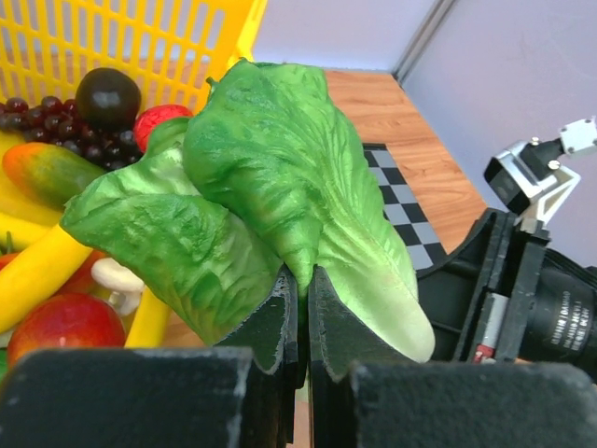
How much distance separates the camera from the spot at pixel (x=465, y=37) (cm)?

80.0 centimetres

What's the distance from my viewpoint to the spot at pixel (x=531, y=201) (cm)?

24.8 centimetres

Say how far the spot at pixel (x=327, y=114) is from the spot at pixel (x=405, y=122). In cm, please.

71.2 centimetres

The spot at pixel (x=331, y=216) further away than the spot at pixel (x=514, y=100)? Write 1 for yes and 0 for no.

0

